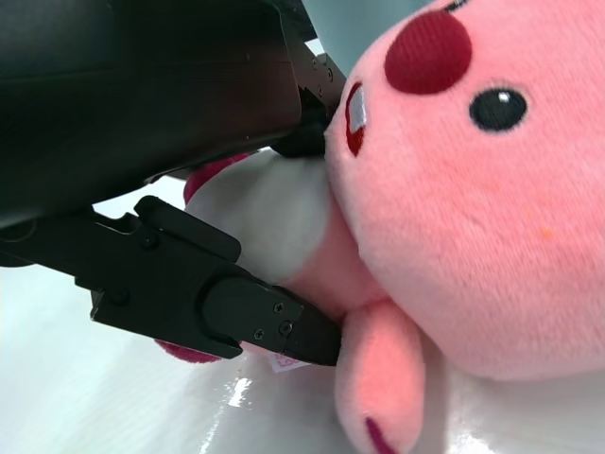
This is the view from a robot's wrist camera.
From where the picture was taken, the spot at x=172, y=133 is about 7 centimeters away.
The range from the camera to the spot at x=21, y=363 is 22 centimeters.
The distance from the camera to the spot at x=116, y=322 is 8 centimeters.
